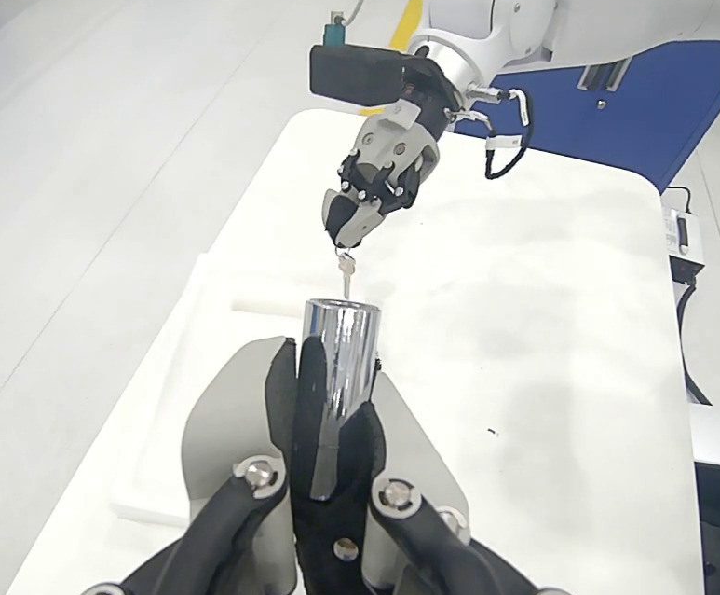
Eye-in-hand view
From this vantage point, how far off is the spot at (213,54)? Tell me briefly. Roughly 225.7 cm from the viewpoint.
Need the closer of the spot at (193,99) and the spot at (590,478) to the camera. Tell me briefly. Looks like the spot at (590,478).
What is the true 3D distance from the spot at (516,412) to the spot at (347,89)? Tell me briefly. Close to 34.7 cm.
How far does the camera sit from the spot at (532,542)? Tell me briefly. Maybe 38.6 cm.
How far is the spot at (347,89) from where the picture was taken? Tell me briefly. Roughly 34.3 cm.
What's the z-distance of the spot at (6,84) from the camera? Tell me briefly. About 204.2 cm from the camera.
